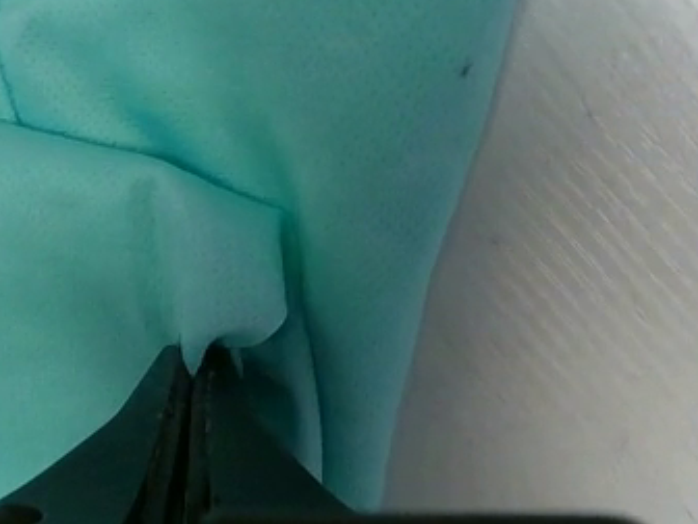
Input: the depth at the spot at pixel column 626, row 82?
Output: 13.1 cm
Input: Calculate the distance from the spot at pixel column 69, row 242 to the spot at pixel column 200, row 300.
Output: 2.9 cm
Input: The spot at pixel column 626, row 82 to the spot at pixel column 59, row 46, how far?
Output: 9.2 cm
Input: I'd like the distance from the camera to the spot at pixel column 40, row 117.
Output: 14.2 cm
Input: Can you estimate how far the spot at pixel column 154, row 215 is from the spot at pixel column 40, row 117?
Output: 3.0 cm
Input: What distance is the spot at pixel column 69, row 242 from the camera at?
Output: 14.0 cm
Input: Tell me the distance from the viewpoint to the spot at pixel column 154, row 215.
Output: 13.6 cm
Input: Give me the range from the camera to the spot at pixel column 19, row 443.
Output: 15.4 cm
